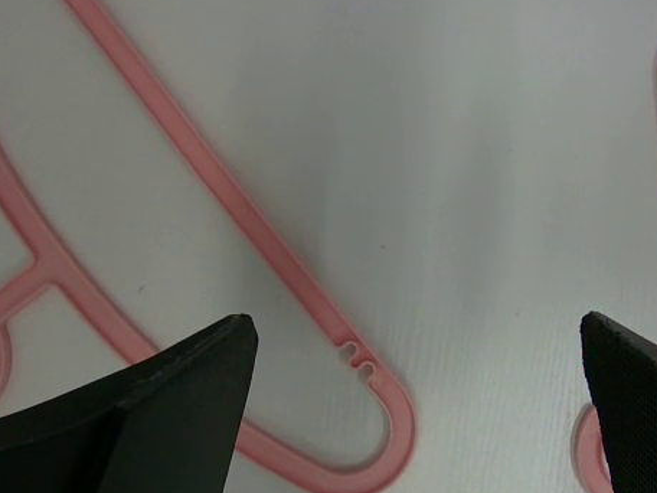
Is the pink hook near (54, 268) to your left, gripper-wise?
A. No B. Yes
B
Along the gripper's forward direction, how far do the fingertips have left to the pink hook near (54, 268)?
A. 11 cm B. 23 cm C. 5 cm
A
